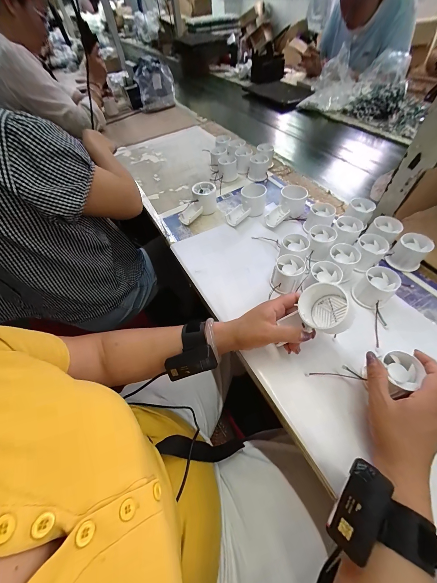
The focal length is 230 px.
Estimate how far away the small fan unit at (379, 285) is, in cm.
38.4
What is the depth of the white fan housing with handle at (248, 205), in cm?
53.1
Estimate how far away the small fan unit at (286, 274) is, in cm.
41.7
